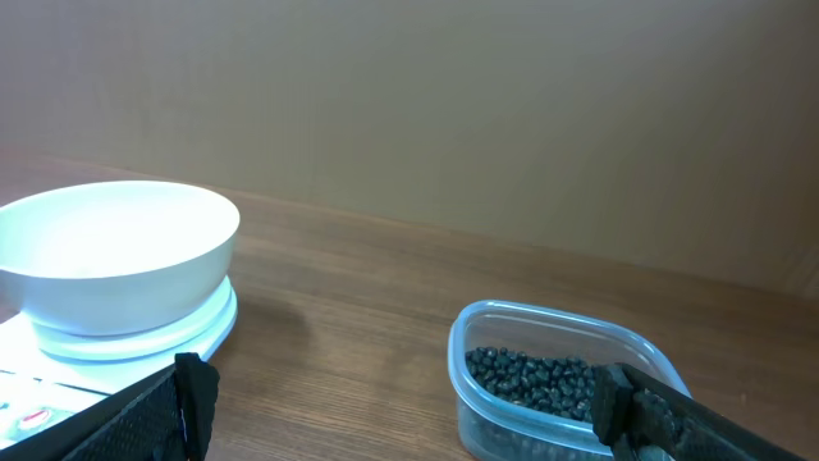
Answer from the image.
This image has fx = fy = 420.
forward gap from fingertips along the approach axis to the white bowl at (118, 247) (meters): 0.264
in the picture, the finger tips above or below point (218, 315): below
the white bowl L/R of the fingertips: left
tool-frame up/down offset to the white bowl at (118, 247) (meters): 0.101 down
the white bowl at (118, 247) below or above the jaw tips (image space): above
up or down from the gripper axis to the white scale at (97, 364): down
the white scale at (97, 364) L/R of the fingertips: left
